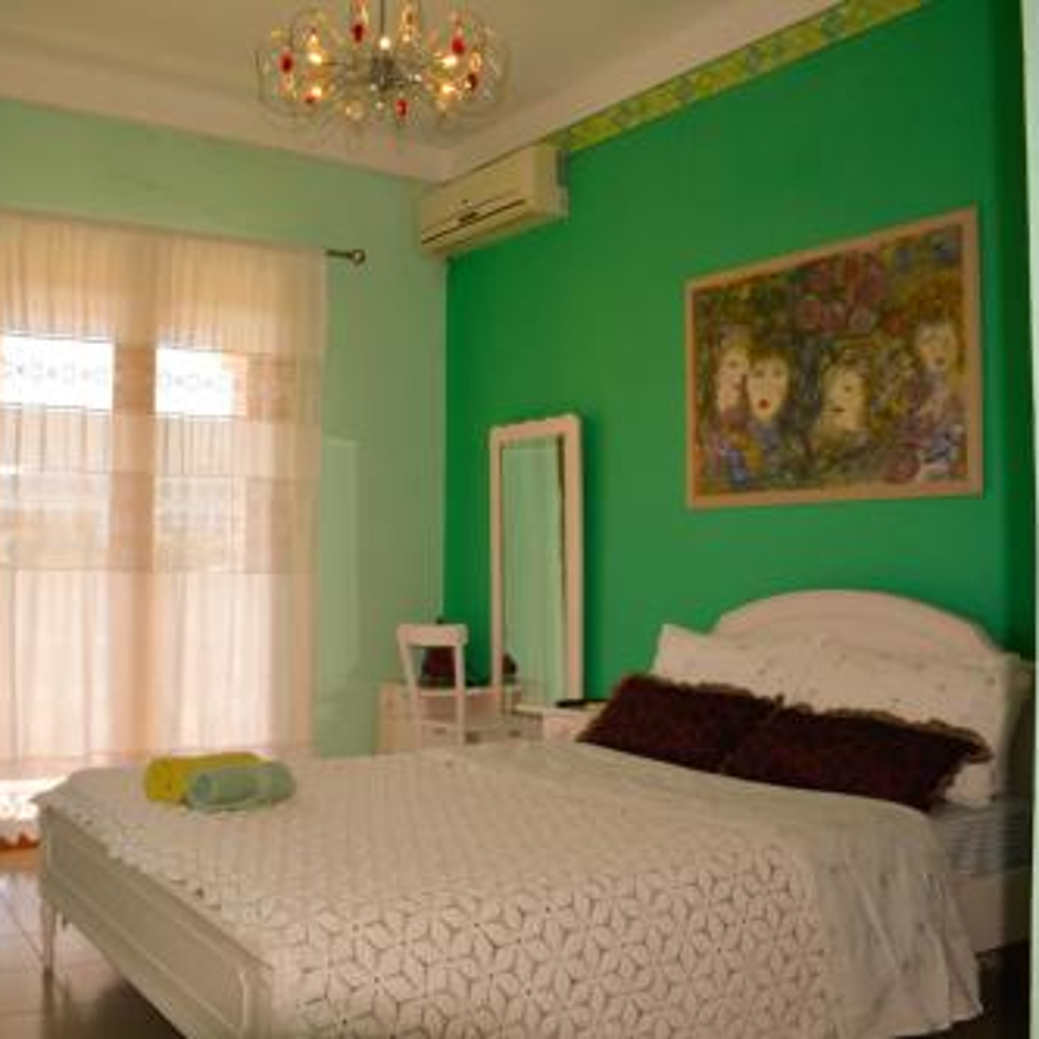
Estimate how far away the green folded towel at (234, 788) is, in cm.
288.7
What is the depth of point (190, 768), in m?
2.98
